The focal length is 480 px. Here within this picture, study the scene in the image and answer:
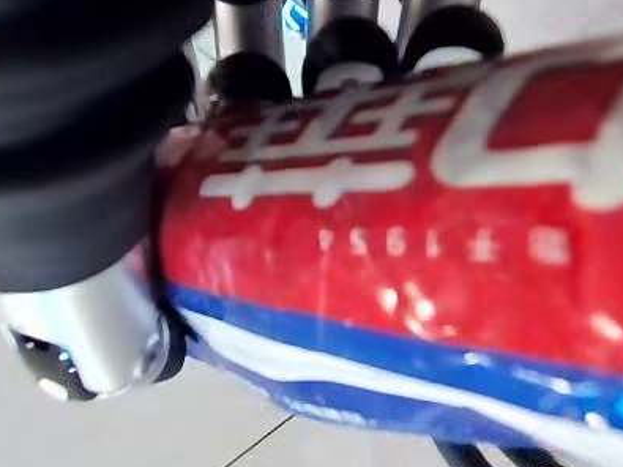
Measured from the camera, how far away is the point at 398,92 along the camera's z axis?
0.230ft

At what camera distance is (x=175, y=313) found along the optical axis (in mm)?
92

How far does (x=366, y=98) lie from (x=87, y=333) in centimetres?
6.3

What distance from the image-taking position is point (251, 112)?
0.085m

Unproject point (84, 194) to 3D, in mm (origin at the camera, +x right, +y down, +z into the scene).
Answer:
(-31, -5, 62)

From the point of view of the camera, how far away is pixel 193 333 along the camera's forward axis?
0.093 metres

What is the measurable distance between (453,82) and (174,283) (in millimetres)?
57

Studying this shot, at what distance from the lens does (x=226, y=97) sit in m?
0.119

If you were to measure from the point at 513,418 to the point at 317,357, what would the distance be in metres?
0.025

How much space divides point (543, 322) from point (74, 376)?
8.2cm

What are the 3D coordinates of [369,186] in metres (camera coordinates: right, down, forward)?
(0.007, -0.006, 0.062)

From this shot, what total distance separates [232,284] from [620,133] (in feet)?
0.174

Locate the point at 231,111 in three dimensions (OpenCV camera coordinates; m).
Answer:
(-0.017, -0.025, 0.096)

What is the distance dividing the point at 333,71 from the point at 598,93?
0.078 metres

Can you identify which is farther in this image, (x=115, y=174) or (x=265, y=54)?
(x=265, y=54)

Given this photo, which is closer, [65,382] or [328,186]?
[328,186]

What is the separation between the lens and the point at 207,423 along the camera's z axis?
2.452ft

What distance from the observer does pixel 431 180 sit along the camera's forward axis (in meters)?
0.058

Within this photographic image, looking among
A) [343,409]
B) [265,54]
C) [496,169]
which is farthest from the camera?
[265,54]

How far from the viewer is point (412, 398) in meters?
0.064

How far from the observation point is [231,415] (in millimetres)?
740

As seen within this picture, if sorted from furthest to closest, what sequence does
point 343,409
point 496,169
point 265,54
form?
point 265,54
point 343,409
point 496,169
